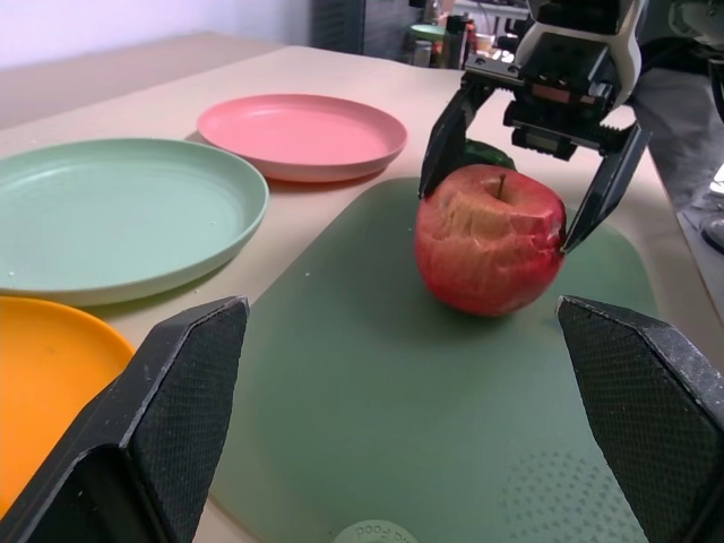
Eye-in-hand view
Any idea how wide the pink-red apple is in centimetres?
7.0
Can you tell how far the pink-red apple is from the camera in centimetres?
20.2
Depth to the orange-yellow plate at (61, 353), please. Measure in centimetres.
19.2
